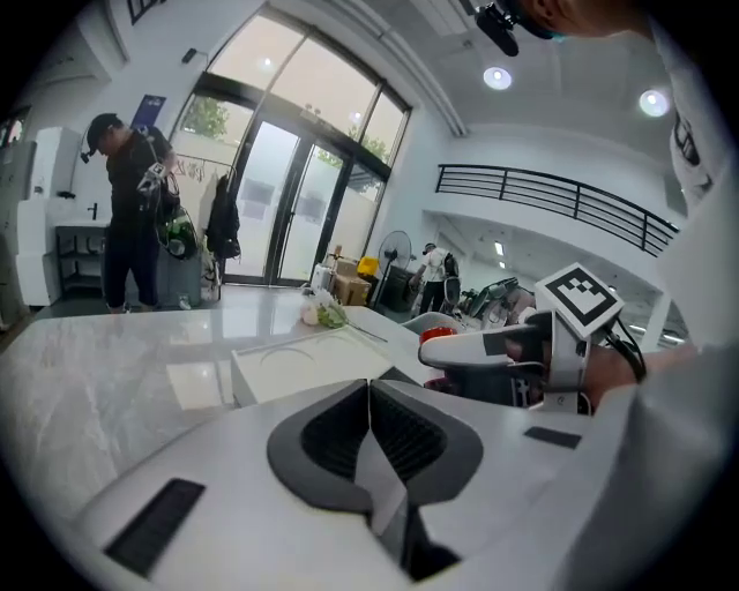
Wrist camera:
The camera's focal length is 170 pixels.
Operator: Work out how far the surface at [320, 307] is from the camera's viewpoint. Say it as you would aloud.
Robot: Fifty-one centimetres.
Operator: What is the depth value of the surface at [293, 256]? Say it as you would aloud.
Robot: Two hundred sixty-four centimetres.
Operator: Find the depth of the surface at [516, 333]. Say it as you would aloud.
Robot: Twelve centimetres.
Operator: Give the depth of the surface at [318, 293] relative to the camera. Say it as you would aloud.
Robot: Fifty-three centimetres.
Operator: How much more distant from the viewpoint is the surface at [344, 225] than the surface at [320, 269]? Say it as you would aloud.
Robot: Fifty centimetres.
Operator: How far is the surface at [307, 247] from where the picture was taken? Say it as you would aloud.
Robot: Two hundred seventy-three centimetres.
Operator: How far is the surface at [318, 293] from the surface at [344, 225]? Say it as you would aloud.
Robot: Two hundred seventy-seven centimetres.
